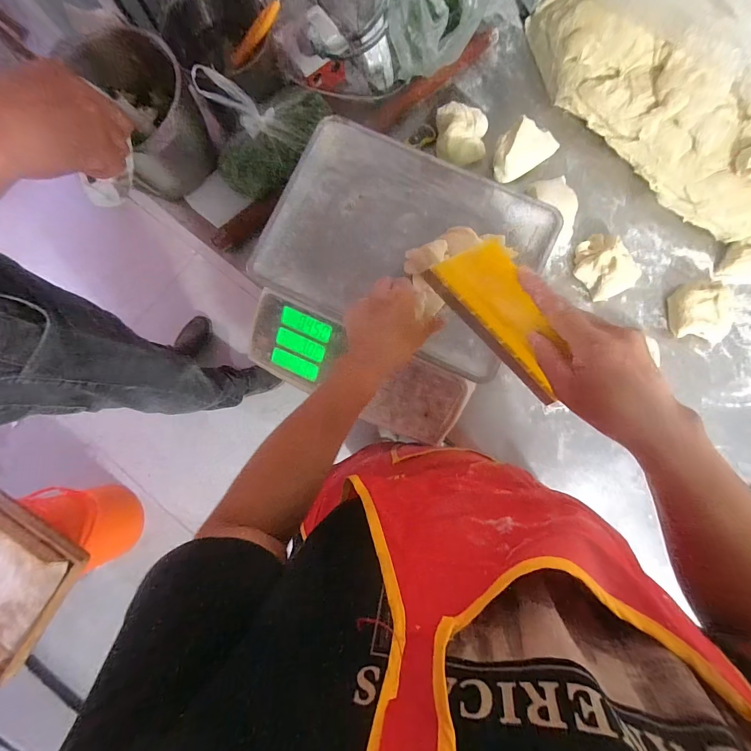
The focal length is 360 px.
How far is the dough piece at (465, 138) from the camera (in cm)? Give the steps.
Edge pixels: (462, 103), (462, 167)
True span ≈ 9.8 cm
Span in pixels = 167 - 103 = 64 px
Depth = focal length · true span / span in pixels = 360 · 9.8 / 64 = 55.1 cm
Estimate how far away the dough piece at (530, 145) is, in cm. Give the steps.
Edge pixels: (495, 180), (549, 131)
True span ≈ 11.1 cm
Span in pixels = √((549 - 495)² + (180 - 131)²) = 73 px
Depth = focal length · true span / span in pixels = 360 · 11.1 / 73 = 54.7 cm
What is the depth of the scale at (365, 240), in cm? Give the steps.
Edge pixels: (474, 175), (362, 420)
True span ≈ 37.6 cm
Span in pixels = √((474 - 362)² + (420 - 175)²) = 269 px
Depth = focal length · true span / span in pixels = 360 · 37.6 / 269 = 50.3 cm
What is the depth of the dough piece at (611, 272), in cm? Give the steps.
Edge pixels: (584, 240), (622, 292)
True span ≈ 9.5 cm
Span in pixels = √((622 - 584)² + (292 - 240)²) = 64 px
Depth = focal length · true span / span in pixels = 360 · 9.5 / 64 = 53.4 cm
